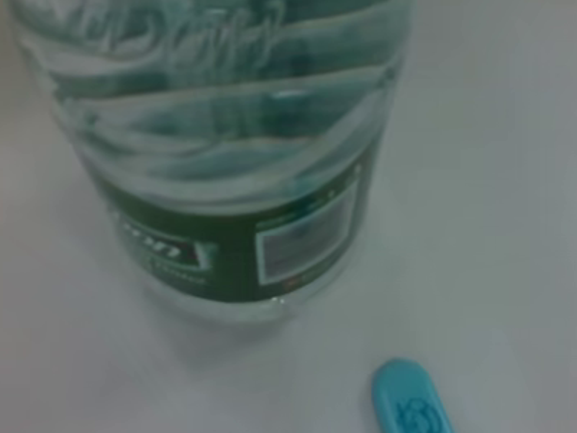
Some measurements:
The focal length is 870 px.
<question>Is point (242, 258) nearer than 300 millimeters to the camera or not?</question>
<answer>Yes</answer>
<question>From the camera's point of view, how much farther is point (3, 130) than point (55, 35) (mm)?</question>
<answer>Around 124 millimeters</answer>
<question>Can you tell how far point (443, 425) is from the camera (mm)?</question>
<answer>Around 202 millimeters</answer>
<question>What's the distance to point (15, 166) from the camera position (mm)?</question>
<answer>Around 233 millimeters</answer>
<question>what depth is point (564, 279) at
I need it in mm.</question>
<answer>Around 221 millimeters</answer>
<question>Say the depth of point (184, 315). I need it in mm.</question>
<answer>Around 218 millimeters</answer>
